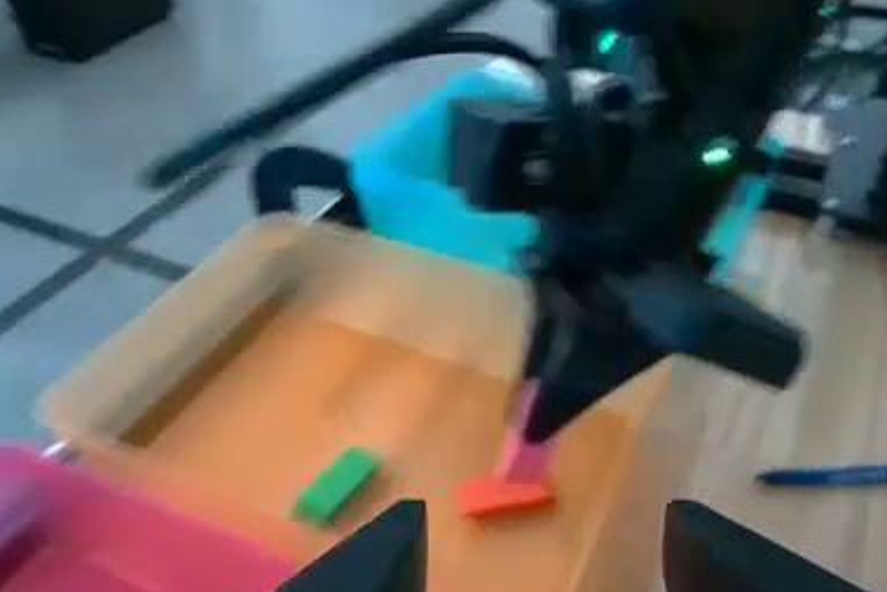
> Looking through the back of a transparency of this image, is the green eraser seen at x=331, y=492 on the left or right of the orange-red eraser seen at x=487, y=494? Return JSON.
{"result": "right"}
> Sweeping your eyes across this photo in one direction, from which side, left or right, should you start so that the orange-red eraser seen at x=487, y=494 is seen before the green eraser seen at x=331, y=492? Return JSON.
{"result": "right"}
